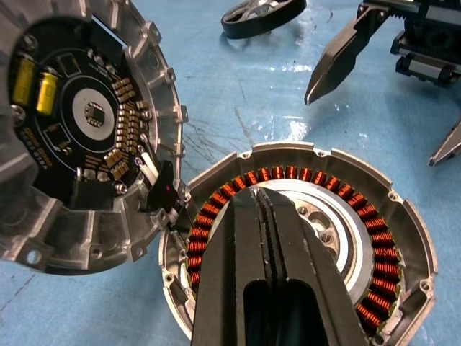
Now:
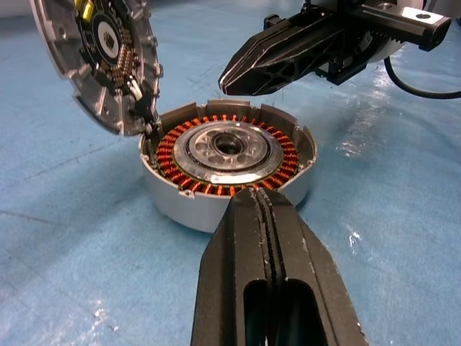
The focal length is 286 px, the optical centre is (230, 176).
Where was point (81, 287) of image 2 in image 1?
out of view
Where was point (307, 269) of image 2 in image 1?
on the gripper
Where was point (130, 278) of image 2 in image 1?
out of view
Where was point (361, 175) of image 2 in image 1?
hidden
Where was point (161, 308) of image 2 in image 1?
out of view
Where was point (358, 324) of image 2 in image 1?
on the gripper
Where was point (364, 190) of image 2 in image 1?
hidden
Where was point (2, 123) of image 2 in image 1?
out of view
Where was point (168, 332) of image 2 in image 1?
out of view
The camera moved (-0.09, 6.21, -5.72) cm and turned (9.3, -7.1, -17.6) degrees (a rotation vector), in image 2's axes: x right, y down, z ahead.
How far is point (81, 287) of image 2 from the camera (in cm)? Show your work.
Match in image 1: out of view, so can't triangulate
Estimated depth ≈ 12.0 cm
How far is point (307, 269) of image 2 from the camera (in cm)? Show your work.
Match in image 1: it moves with the camera, so can't triangulate
Estimated depth ≈ 6.3 cm
